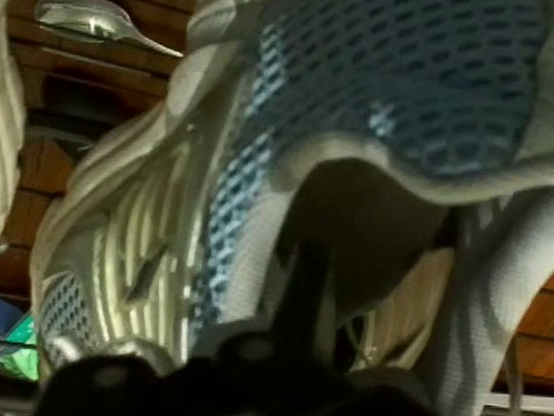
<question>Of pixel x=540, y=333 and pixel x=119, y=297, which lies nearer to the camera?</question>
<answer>pixel x=119, y=297</answer>
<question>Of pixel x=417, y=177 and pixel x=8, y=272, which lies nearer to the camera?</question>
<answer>pixel x=417, y=177</answer>
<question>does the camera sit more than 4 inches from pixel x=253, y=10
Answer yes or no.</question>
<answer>Yes</answer>
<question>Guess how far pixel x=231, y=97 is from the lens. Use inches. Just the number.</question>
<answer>6.6</answer>
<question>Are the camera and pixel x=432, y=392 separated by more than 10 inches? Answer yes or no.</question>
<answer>No</answer>
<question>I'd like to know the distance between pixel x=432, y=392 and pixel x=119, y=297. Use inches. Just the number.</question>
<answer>3.3</answer>
